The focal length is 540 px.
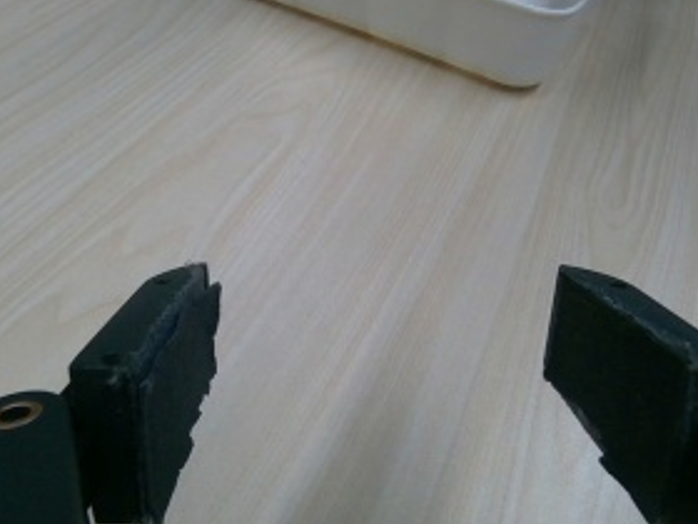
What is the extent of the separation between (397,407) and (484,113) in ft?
0.592

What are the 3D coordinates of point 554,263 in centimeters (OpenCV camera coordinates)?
(8.8, 0.1, 23.3)

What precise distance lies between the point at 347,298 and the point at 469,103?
0.150 metres

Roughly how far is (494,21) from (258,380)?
0.713 feet

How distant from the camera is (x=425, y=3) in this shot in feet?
0.963

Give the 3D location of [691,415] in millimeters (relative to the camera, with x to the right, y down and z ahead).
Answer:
(44, 20, 71)

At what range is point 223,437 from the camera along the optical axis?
173 mm

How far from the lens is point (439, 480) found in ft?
0.561

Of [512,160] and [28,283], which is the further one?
[512,160]

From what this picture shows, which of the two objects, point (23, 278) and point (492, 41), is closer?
point (23, 278)

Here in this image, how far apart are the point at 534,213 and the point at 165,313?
206 millimetres

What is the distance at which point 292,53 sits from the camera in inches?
12.48

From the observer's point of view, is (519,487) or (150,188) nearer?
(519,487)

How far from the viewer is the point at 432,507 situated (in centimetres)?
16.5

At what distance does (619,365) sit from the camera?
0.085 meters

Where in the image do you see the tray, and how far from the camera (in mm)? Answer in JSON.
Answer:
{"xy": [454, 23], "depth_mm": 293}

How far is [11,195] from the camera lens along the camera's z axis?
0.231 metres

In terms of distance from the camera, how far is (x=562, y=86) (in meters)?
0.320
